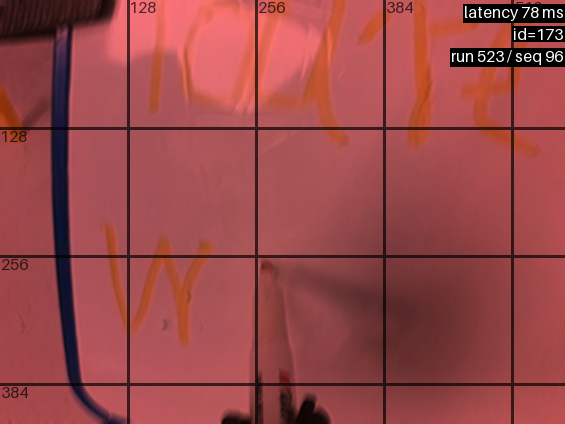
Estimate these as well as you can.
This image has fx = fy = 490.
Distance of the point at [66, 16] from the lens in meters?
roughly 0.112 m
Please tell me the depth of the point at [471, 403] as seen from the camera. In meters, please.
roughly 0.151 m
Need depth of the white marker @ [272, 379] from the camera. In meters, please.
roughly 0.098 m
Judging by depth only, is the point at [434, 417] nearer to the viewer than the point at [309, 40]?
no
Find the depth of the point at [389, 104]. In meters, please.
roughly 0.117 m
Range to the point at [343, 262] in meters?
roughly 0.138 m
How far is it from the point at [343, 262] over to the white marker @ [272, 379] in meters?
roughly 0.048 m
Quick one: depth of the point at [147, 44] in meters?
roughly 0.119 m
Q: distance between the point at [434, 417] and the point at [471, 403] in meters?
roughly 0.014 m
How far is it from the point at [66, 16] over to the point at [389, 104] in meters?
roughly 0.086 m
